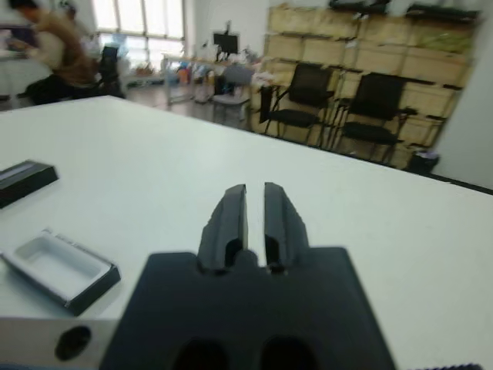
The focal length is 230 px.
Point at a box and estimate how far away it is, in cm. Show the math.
Position in the image: (58, 270)
Edges: (43, 289), (77, 244)
Apparent size = √((77 − 43)² + (289 − 244)²) = 56 px
Real size ≈ 5.2 cm
Depth = focal length × real size ÷ apparent size = 230 × 5.2 ÷ 56 = 21.4 cm
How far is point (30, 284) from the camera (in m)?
0.208
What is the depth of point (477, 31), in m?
2.112
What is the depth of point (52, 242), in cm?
23.4
